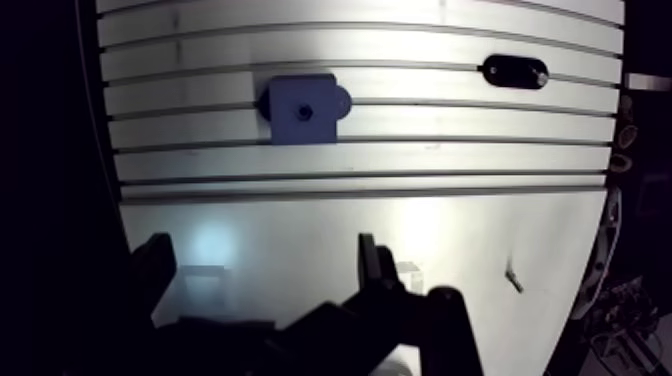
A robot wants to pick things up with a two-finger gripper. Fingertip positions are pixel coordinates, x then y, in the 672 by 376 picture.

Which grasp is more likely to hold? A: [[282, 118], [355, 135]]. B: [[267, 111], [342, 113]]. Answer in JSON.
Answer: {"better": "B", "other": "finger_hits_object"}

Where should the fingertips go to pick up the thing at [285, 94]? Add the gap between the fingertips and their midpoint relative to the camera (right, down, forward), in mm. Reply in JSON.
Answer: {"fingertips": [[266, 108], [342, 107]], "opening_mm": 90, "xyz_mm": [-32, -107, 444]}

